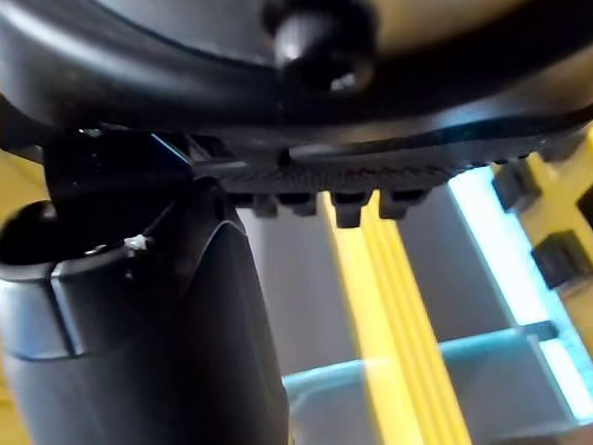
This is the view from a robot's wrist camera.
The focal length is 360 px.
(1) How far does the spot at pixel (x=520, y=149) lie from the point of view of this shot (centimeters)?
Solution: Maybe 7.2 cm.
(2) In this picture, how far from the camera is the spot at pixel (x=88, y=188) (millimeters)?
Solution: Around 66 mm.
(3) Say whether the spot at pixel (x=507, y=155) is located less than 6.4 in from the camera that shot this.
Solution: Yes.
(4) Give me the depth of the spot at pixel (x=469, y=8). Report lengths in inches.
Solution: Its depth is about 2.1 in.
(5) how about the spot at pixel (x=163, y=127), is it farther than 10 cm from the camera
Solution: No.
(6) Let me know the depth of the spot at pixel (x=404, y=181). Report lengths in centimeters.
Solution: Its depth is about 7.8 cm.
